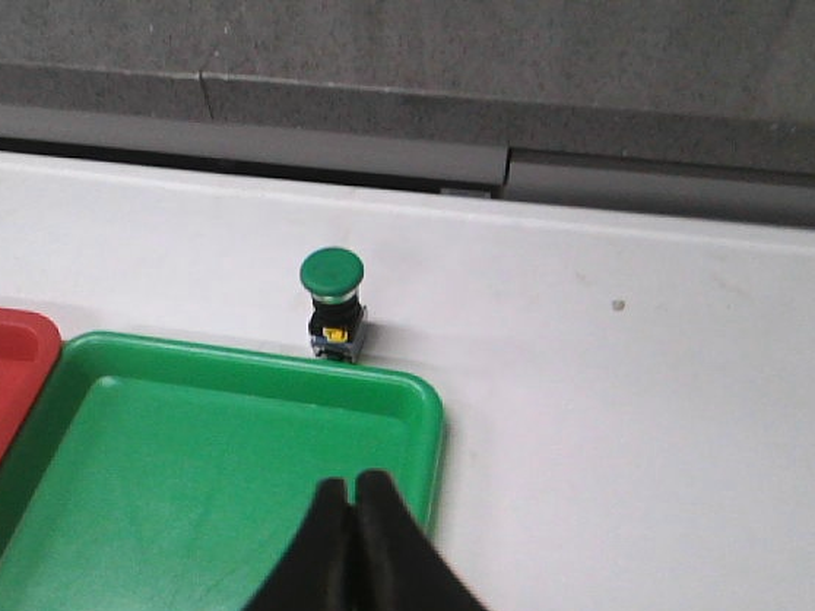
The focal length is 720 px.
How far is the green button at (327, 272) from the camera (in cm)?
42.5
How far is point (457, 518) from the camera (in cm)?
40.6
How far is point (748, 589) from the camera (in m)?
0.375
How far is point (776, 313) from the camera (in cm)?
47.8
